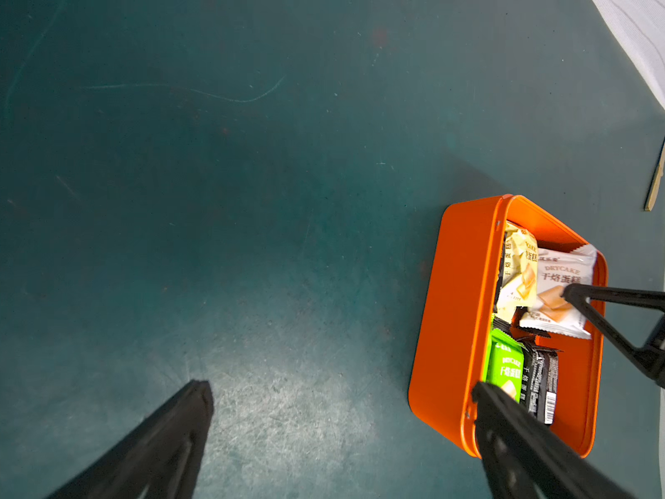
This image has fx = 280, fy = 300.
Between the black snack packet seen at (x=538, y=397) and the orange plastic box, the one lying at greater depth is the black snack packet.
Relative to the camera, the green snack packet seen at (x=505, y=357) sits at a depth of 236 millimeters.
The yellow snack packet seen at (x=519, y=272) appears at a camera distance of 249 millimeters.
